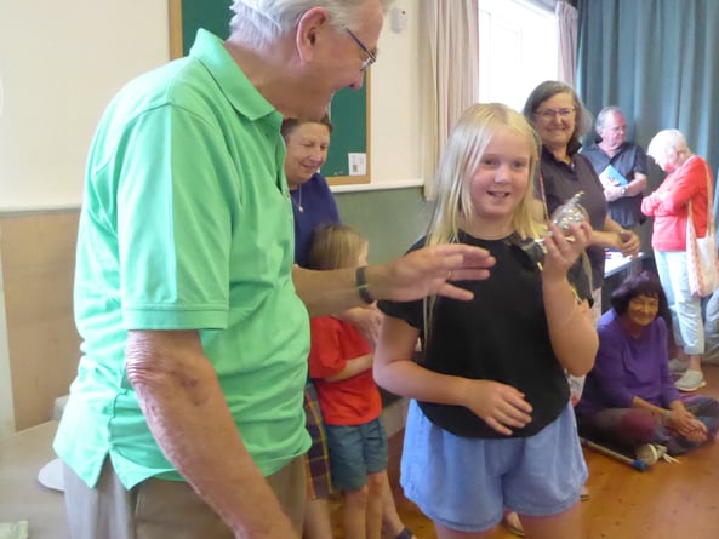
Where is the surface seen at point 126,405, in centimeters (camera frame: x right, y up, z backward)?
(-27, -16, -78)

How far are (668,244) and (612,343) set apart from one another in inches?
54.9

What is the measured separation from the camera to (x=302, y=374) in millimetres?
912

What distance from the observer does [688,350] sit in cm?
397

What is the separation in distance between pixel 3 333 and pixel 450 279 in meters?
1.08

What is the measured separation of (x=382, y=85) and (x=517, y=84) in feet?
7.65

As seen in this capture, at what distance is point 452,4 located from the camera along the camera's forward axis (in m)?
3.35

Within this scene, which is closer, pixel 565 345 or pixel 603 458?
pixel 565 345

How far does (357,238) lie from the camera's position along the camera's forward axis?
189 centimetres

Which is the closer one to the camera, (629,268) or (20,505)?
(20,505)

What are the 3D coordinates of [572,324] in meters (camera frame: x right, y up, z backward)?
(0.39, -0.10, -1.22)

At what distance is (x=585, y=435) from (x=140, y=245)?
9.21 feet

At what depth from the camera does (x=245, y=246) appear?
0.76 metres

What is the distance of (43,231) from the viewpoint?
170 cm

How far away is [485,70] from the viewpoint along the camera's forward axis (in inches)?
179

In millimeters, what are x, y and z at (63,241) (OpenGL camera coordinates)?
(-750, 71, -1741)

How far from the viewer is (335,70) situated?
0.86 metres

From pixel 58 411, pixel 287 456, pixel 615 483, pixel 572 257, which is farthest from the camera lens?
pixel 615 483

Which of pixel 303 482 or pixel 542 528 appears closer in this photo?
pixel 303 482

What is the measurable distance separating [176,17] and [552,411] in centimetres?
155

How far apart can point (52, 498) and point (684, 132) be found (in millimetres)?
4923

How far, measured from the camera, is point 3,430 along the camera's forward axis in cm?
163

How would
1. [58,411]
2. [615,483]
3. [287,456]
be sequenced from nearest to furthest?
[287,456], [58,411], [615,483]
